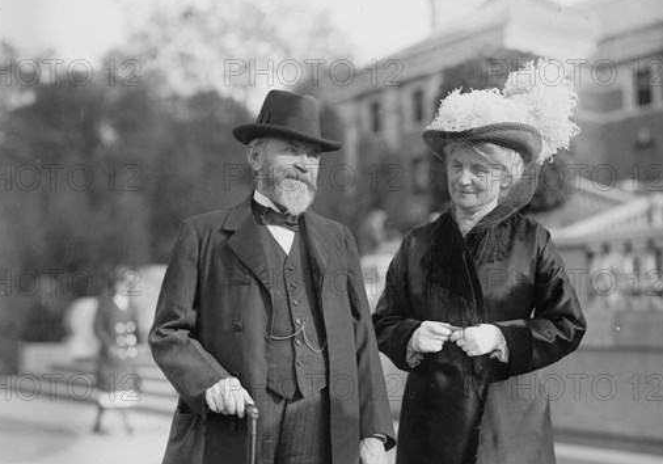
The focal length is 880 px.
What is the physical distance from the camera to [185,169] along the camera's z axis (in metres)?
4.14

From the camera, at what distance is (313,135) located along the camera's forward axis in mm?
3166

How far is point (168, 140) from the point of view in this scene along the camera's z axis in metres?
4.18

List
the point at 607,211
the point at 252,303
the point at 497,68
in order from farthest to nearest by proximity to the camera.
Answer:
1. the point at 607,211
2. the point at 497,68
3. the point at 252,303

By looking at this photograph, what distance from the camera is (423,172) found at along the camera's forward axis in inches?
170

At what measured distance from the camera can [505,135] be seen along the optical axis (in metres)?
3.27

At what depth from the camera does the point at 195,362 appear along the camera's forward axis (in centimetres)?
290

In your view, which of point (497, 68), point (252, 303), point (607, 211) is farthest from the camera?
point (607, 211)

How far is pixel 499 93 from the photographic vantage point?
347 centimetres

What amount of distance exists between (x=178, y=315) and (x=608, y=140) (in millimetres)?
2655

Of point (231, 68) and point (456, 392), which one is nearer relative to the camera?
point (456, 392)

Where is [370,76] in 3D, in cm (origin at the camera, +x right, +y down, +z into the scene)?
(19, -75, 428)

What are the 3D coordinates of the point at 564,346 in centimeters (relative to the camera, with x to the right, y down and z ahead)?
(83, 41, 312)

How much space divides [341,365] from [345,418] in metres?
0.18

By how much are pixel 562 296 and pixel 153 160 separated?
203cm

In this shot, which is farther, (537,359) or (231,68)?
(231,68)

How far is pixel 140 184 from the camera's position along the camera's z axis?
163 inches

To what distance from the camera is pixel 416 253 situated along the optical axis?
11.0ft

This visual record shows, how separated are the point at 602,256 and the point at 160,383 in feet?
10.2

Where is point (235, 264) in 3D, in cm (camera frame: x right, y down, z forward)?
(-33, 11, 303)

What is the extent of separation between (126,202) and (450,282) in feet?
5.51

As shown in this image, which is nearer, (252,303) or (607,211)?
(252,303)

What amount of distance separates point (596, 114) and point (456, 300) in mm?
1770
